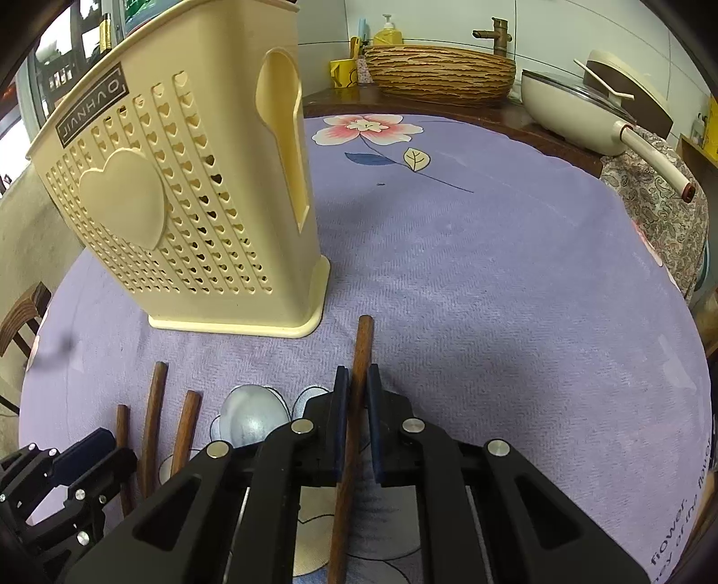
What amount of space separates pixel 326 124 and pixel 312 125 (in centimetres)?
2.4

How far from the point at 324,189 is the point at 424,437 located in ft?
0.745

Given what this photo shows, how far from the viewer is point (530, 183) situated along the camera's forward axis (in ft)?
0.742

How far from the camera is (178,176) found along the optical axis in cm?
7.0

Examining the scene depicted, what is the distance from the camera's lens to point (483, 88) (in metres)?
0.411

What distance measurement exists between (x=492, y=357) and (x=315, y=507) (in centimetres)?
11.1

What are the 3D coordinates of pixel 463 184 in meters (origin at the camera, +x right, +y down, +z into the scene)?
(0.099, -0.112, 0.229)

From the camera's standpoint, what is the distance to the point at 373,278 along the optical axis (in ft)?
0.550

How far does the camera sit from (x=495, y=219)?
0.633 feet

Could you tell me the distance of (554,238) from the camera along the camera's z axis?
17.4 cm

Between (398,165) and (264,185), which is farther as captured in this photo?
(398,165)

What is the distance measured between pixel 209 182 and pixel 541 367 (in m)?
0.166

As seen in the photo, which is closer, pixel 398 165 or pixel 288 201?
pixel 288 201

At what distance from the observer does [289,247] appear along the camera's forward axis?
108 mm

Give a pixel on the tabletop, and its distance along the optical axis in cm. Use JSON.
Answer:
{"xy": [494, 292], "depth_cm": 15.1}

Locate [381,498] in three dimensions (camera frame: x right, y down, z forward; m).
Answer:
(0.010, 0.082, 0.094)

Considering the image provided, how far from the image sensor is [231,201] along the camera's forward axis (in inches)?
3.16

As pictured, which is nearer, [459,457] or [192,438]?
[459,457]
